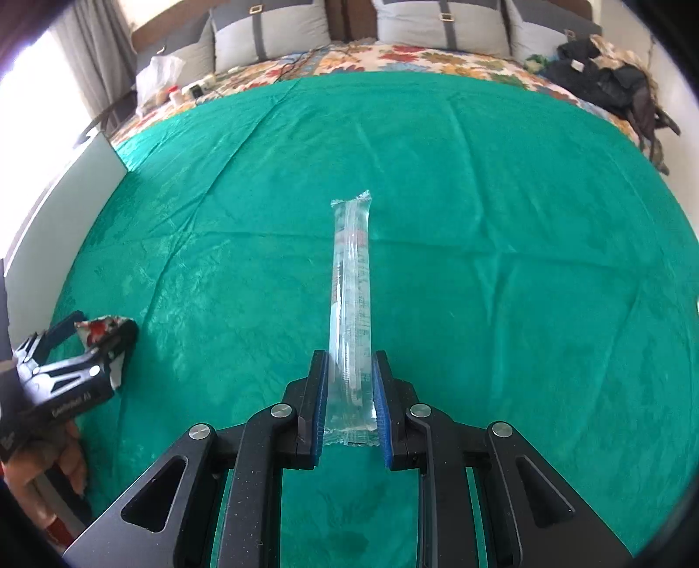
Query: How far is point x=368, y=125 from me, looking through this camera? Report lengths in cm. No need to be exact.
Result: 24 centimetres
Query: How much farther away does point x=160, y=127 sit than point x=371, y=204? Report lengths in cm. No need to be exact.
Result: 21 centimetres
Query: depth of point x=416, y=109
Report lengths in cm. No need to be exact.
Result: 26 centimetres
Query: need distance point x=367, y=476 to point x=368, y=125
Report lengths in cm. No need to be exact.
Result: 30 centimetres
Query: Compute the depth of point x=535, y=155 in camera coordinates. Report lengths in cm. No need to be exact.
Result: 20 centimetres
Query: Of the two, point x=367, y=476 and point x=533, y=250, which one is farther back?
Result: point x=533, y=250
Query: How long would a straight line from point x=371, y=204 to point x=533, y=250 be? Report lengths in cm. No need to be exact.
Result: 12 centimetres
